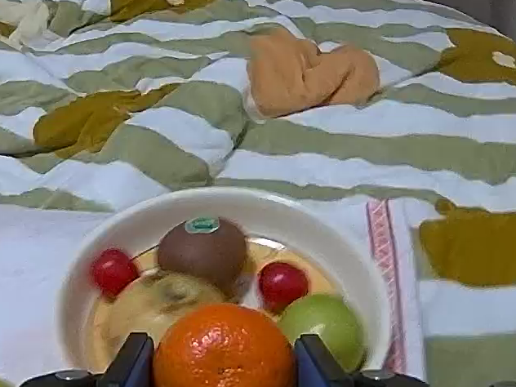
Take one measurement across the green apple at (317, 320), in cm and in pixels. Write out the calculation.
True size ≈ 4.7 cm
Opposite edges: (288, 306), (365, 345)
Size in the image = √((365 − 288)² + (345 − 306)²) = 86 px
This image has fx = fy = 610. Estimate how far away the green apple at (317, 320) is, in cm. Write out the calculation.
Depth = focal length × true size ÷ size in the image = 610 × 4.7 ÷ 86 = 33.3 cm
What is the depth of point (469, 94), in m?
0.92
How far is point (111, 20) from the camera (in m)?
1.17
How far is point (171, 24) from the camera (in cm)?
111.6
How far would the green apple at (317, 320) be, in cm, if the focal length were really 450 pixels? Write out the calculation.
Depth = focal length × true size ÷ size in the image = 450 × 4.7 ÷ 86 = 24.6 cm
